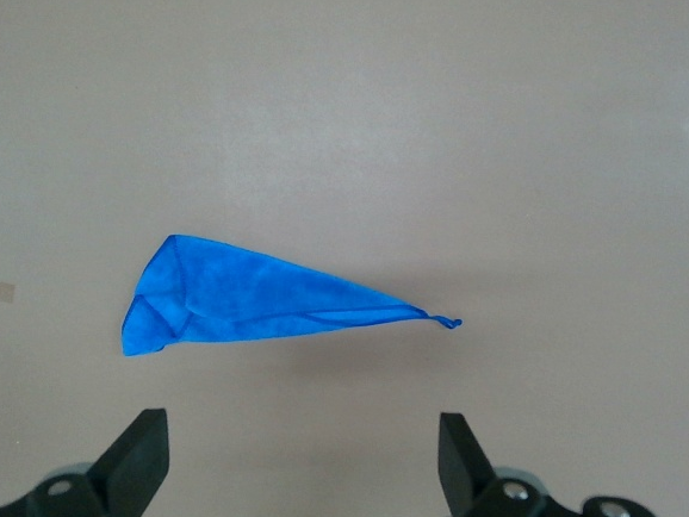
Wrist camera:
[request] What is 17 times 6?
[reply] 17 times 6 is 102.
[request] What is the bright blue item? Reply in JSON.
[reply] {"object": "cloth"}
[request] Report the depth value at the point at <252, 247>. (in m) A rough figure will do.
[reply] Approximately 0.55 m.
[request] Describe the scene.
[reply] A bright blue cloth, folded into a long tapering shape with a small loop at its pointed end, lies on a plain pale surface. Two black gripper fingers reach in from the bottom corners. A small tan patch is visible at the left edge.
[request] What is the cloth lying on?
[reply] The cloth is lying on a plain, pale grey-beige surface.
